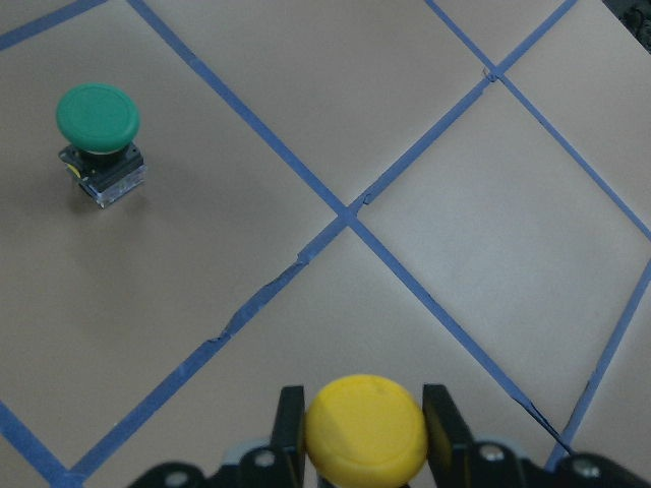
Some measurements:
Q: How far off is the yellow button @ (366, 436) from whoever took this picture, in millimetres? Reply in plain English. If something is missing from the image, reply none.
A: Along the camera's viewing axis, the yellow button @ (366, 436) is 134 mm out.
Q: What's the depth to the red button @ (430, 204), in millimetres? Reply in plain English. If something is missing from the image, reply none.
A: none
Q: Give me the depth of the surface at (258, 212). [millimetres] Reply in plain English.
A: Looking through the camera, the surface at (258, 212) is about 327 mm away.
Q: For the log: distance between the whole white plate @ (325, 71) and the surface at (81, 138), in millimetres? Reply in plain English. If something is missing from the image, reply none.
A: none
